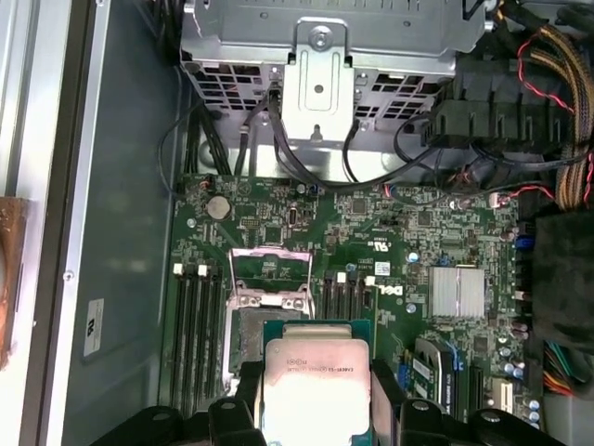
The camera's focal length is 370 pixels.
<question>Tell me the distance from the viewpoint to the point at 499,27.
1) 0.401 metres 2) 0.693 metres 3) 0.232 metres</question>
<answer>3</answer>
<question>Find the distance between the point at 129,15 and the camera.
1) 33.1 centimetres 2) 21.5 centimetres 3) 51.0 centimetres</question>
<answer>2</answer>
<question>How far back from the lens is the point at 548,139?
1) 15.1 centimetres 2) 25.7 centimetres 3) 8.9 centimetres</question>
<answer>2</answer>
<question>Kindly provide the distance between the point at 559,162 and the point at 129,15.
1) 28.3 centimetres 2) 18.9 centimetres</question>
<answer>1</answer>
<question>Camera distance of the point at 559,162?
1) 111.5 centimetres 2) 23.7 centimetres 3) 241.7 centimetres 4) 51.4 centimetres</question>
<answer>2</answer>
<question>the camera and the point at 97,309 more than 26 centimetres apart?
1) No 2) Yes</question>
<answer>1</answer>
